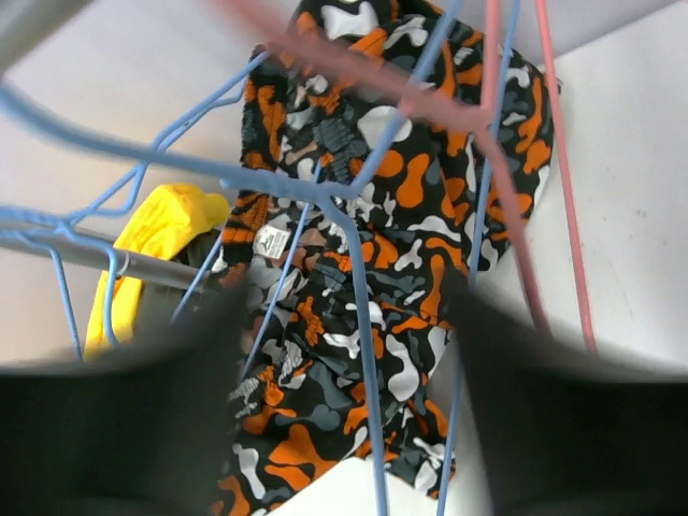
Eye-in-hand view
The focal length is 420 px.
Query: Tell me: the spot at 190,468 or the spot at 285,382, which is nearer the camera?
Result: spot at 190,468
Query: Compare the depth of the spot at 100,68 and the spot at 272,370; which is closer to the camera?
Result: spot at 272,370
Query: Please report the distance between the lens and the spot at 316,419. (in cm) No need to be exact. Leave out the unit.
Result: 32
